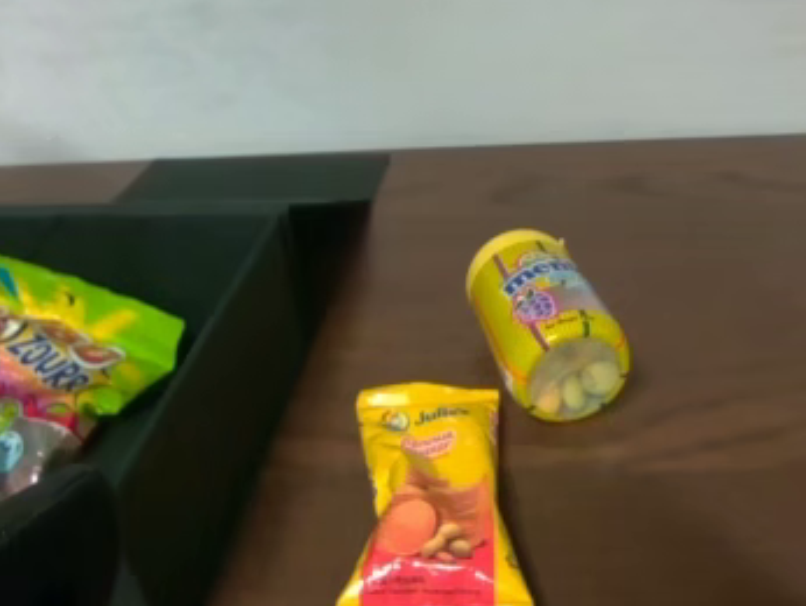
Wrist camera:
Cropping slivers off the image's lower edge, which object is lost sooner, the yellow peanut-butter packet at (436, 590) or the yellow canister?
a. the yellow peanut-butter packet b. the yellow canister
a

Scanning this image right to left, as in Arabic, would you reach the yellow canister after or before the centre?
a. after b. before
b

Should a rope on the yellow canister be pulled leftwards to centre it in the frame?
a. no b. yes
b

